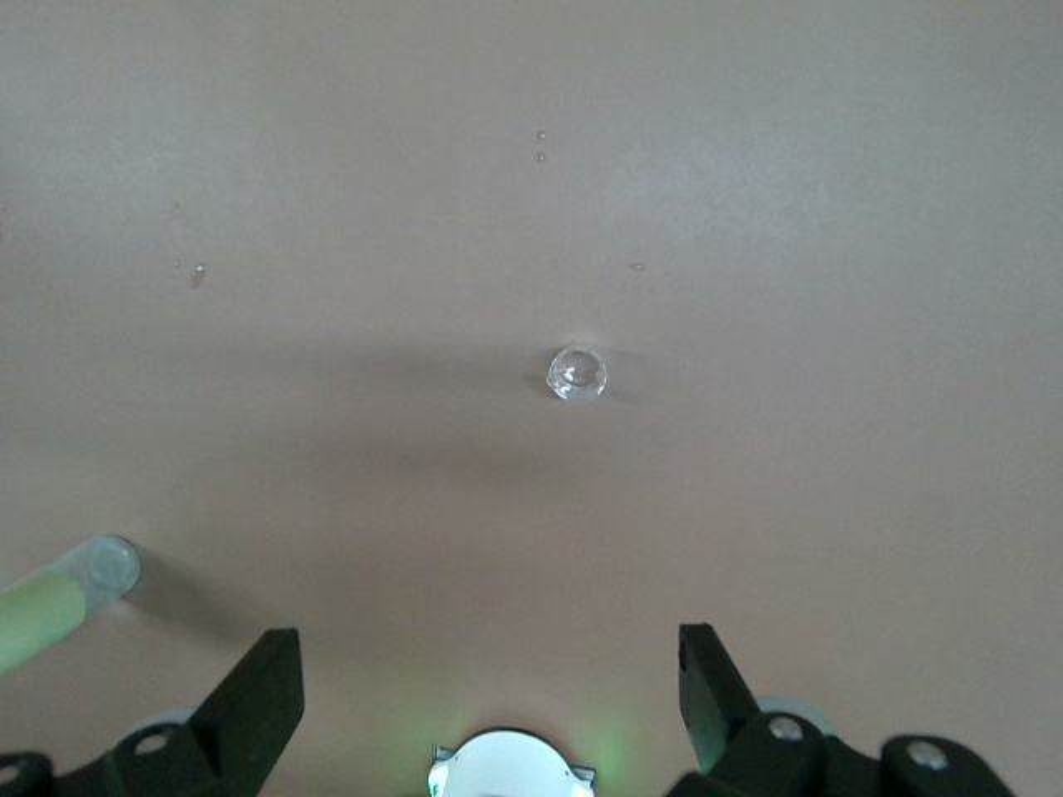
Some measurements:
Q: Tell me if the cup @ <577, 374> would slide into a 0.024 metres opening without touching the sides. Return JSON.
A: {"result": false}
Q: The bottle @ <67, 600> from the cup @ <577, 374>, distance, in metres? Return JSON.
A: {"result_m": 0.555}
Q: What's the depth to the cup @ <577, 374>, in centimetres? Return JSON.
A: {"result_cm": 63.2}
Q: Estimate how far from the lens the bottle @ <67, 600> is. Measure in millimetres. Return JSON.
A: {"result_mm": 635}
